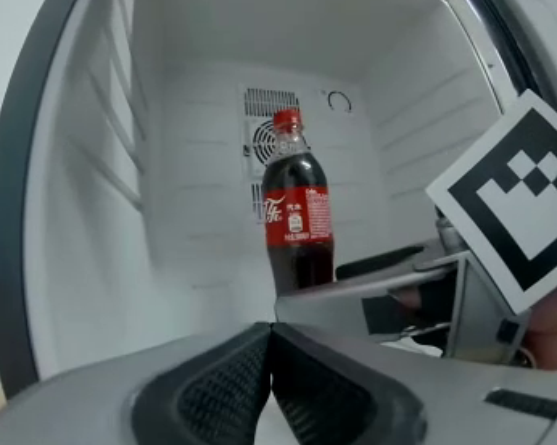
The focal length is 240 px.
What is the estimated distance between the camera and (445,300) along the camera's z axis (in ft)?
0.34

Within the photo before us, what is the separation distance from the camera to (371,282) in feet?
0.41

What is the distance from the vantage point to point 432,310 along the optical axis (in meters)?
0.11

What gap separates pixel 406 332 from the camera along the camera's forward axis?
114mm

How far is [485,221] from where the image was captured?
8.4cm

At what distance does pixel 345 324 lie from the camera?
132 mm

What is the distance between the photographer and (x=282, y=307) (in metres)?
0.16

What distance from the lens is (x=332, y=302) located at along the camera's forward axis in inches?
5.37
